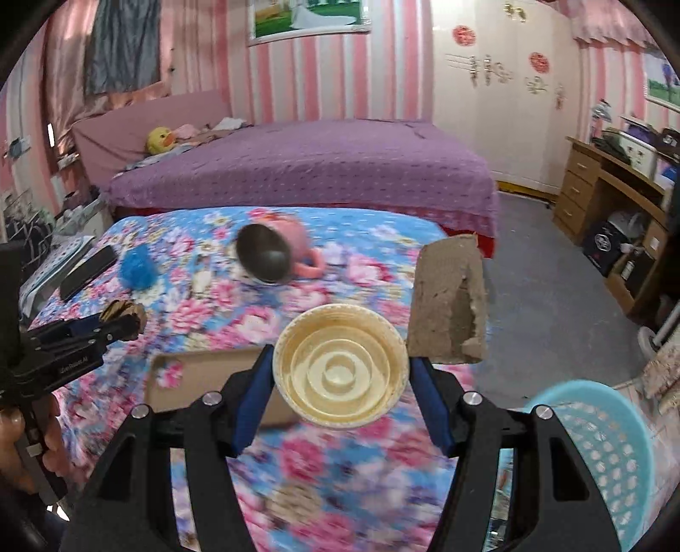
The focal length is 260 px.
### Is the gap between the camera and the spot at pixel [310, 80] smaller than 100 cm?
Nope

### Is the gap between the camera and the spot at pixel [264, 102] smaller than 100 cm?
Nope

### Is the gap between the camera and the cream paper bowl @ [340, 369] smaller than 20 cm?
Yep

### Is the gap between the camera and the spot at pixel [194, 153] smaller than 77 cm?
Nope

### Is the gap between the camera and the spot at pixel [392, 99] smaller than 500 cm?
Yep

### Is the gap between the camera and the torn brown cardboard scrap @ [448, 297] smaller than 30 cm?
Yep

